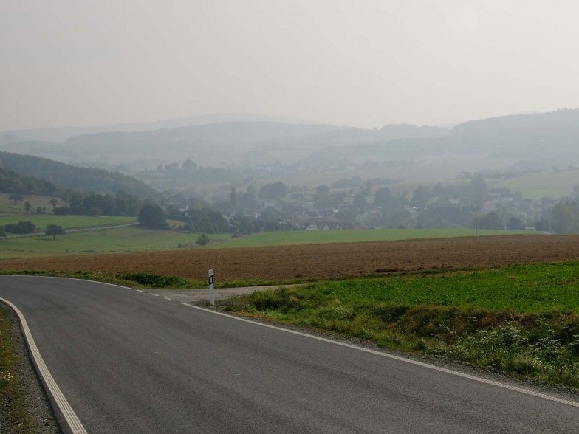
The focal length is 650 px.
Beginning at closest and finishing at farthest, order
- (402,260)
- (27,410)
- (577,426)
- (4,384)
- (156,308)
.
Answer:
(577,426) < (27,410) < (4,384) < (156,308) < (402,260)

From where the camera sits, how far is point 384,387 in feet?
30.0

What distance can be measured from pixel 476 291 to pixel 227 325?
27.9 feet

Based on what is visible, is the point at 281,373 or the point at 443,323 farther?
the point at 443,323

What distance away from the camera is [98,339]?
49.3 feet

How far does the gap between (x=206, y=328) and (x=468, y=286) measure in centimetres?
1036

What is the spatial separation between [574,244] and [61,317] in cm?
4743

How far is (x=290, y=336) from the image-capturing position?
1392 centimetres

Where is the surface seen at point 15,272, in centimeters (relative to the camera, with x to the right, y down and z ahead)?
(-1979, 404, 4727)

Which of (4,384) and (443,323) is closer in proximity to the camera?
(4,384)

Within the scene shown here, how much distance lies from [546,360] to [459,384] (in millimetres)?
2905

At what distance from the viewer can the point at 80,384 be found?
413 inches

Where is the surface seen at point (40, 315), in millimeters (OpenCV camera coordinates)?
(-7990, 3175, 20975)

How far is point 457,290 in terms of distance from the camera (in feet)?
68.8

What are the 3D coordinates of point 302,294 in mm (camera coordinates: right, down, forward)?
(453, 2705, 22680)

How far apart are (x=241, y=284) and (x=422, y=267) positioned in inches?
465

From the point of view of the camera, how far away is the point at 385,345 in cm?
1280

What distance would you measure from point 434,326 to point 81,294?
17.0 m

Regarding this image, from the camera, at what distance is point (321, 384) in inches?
371

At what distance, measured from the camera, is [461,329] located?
14.3 metres

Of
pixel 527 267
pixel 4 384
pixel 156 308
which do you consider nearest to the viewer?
pixel 4 384

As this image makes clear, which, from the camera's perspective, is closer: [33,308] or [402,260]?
[33,308]

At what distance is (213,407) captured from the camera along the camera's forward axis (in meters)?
8.49
